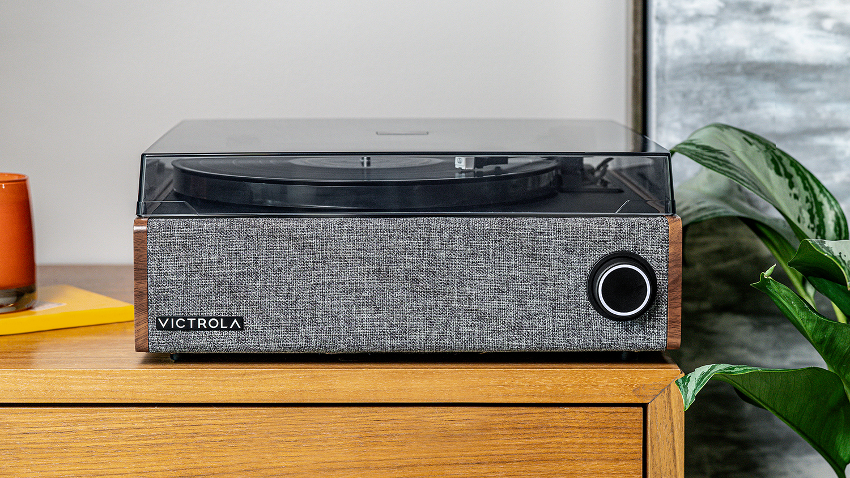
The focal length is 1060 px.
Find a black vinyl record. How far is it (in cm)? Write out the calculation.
Position in the image: (365, 180)
Endpoints: (175, 180), (556, 183)
Size in pixels = √((556 - 175)² + (183 - 180)²) = 381 px
Real size ≈ 28.1 cm
Depth = focal length · real size / size in pixels = 1060 · 28.1 / 381 = 78.2 cm
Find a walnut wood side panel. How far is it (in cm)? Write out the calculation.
Position in the image: (139, 282)
Endpoints: (139, 217), (141, 350)
Size in pixels = √((141 - 139)² + (350 - 217)²) = 133 px
Real size ≈ 9.5 cm
Depth = focal length · real size / size in pixels = 1060 · 9.5 / 133 = 75.7 cm
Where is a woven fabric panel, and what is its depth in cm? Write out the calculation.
Position in the image: (398, 284)
Endpoints: (151, 280), (666, 284)
Size in pixels = √((666 - 151)² + (284 - 280)²) = 515 px
Real size ≈ 37.0 cm
Depth = focal length · real size / size in pixels = 1060 · 37.0 / 515 = 76.2 cm
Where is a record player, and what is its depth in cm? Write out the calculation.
Position in the image: (406, 238)
Endpoints: (134, 238), (678, 238)
Size in pixels = 678 - 134 = 544 px
Real size ≈ 39.4 cm
Depth = focal length · real size / size in pixels = 1060 · 39.4 / 544 = 76.8 cm
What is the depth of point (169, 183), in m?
0.784
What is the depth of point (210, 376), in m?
0.767
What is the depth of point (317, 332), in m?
0.767
